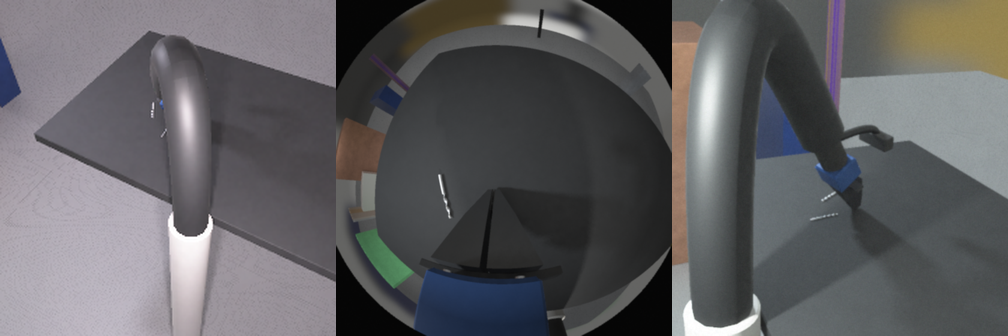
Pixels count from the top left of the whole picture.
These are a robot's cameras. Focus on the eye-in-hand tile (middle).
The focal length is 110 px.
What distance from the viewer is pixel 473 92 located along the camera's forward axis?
0.14 meters

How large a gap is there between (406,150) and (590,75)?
0.38 meters

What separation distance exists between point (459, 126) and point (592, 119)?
193 mm

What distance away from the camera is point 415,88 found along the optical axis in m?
0.16

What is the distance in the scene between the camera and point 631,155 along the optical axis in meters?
0.11

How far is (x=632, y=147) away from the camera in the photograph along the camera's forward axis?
4.47 inches

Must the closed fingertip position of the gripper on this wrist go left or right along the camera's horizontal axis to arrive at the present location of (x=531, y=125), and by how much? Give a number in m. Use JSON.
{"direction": "right", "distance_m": 0.044}

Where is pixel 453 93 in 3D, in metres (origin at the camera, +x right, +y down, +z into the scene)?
(-0.081, -0.120, 0.145)

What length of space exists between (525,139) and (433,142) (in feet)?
0.41

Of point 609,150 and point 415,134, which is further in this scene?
point 415,134

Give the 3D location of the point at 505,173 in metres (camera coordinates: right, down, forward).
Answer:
(0.002, 0.006, 0.126)

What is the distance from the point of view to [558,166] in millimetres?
122

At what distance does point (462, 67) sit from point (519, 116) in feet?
0.54

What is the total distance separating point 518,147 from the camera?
12.8cm

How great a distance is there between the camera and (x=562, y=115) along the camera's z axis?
12.8 cm

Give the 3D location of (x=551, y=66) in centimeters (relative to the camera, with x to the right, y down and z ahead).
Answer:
(8.7, -18.5, 13.9)

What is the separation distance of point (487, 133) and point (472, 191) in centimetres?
7.1

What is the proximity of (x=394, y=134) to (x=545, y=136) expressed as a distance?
0.28 m

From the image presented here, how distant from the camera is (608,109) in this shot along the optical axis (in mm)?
124

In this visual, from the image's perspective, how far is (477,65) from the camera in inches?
5.89

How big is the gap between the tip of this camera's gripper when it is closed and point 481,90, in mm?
146

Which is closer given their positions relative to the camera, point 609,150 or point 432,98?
point 609,150

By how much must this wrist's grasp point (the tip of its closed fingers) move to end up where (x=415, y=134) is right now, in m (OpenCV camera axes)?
(-0.135, -0.083, 0.022)
